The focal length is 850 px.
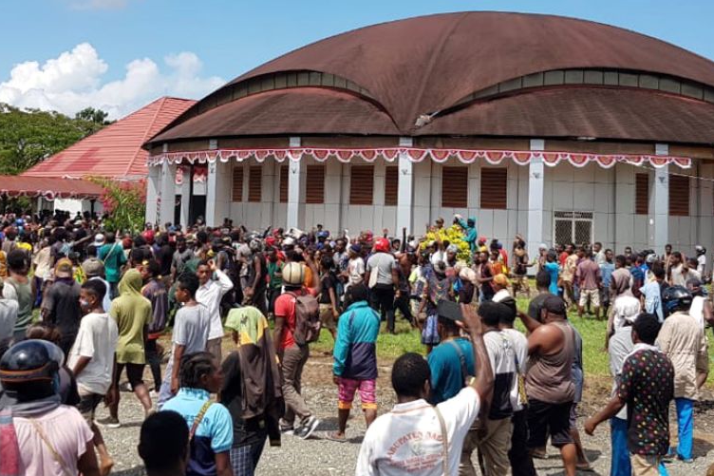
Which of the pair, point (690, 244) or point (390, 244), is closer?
point (390, 244)

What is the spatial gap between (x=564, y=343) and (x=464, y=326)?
2355 mm

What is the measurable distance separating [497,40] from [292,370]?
26574 mm

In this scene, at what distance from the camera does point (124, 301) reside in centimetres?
872

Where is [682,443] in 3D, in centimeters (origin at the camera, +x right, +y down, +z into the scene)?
(321, 202, 828)

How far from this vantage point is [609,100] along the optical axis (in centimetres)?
3025

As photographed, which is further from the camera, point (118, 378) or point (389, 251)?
point (389, 251)

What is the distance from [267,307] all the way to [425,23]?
25.5 m

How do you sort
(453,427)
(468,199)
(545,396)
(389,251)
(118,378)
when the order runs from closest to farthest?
(453,427), (545,396), (118,378), (389,251), (468,199)

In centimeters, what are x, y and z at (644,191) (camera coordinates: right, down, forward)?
(998, -162, 2911)

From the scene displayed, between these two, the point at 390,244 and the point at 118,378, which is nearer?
the point at 118,378

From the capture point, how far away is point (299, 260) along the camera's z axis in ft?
32.0

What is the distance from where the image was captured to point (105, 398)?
30.2ft

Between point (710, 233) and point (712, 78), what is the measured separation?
283 inches

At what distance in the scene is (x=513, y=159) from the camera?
2749 cm

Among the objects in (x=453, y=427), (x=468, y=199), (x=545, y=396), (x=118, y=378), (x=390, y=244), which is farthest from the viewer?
(x=468, y=199)

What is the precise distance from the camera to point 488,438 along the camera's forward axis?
6.50 meters

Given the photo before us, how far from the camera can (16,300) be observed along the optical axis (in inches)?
357

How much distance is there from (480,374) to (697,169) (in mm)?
27866

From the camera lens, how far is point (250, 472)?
5722mm

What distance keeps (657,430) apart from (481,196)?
23.7m

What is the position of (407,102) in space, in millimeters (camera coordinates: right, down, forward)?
(1786, -4753, 29680)

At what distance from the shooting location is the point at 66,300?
9145 mm
